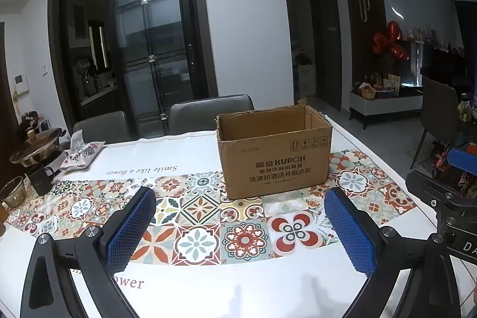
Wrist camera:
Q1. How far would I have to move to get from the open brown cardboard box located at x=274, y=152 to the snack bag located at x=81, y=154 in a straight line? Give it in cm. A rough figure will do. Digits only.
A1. 71

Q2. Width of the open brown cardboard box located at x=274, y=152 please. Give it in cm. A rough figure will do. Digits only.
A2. 23

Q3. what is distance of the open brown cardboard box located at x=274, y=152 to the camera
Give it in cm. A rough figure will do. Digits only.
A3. 39

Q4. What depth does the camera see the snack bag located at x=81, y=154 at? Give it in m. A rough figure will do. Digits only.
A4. 0.61

